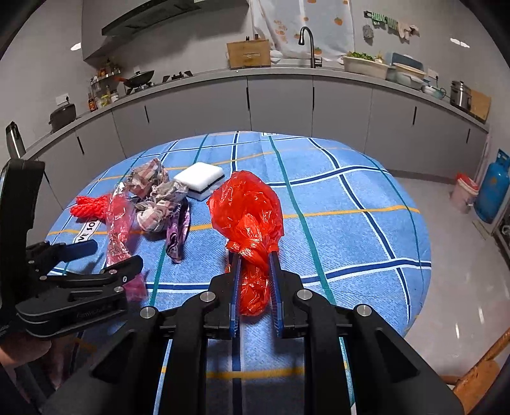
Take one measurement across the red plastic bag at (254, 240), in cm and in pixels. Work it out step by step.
Real size ≈ 4.0 cm
Edges: (228, 249), (283, 231)
Size in pixels = √((283 - 228)² + (249 - 231)²) = 58 px
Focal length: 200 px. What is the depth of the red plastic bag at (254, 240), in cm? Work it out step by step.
Depth = focal length · real size / size in pixels = 200 · 4.0 / 58 = 13.8 cm
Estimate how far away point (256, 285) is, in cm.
11.5
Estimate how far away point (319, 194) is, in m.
0.24
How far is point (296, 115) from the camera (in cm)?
119.1
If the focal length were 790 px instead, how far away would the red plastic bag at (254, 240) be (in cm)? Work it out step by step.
Depth = focal length · real size / size in pixels = 790 · 4.0 / 58 = 54.5 cm
